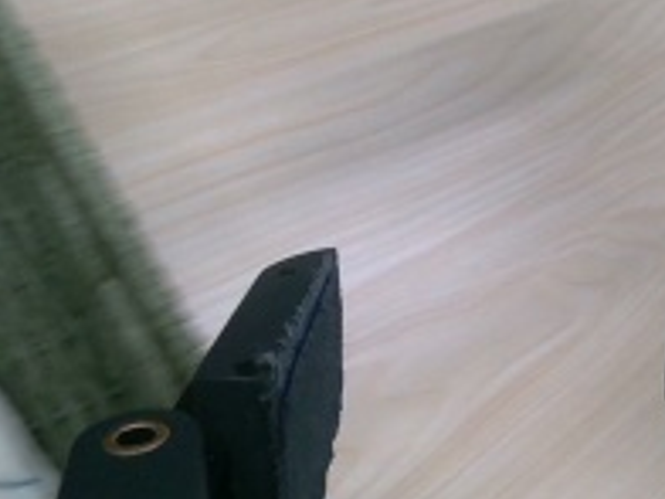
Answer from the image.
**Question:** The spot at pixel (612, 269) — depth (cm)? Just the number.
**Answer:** 32.3

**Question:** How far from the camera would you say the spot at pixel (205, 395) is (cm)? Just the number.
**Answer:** 7.3

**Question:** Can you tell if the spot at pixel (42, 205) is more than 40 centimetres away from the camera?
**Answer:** Nope

